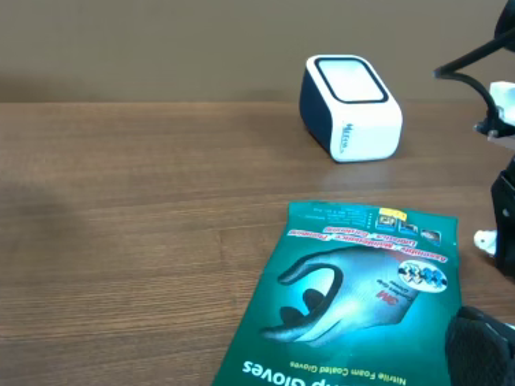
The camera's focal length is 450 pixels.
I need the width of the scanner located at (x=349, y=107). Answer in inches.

4.6

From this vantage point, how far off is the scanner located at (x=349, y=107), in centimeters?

48.0

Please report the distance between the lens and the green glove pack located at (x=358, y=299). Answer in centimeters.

28.9

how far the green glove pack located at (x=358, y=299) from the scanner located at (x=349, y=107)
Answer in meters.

0.250

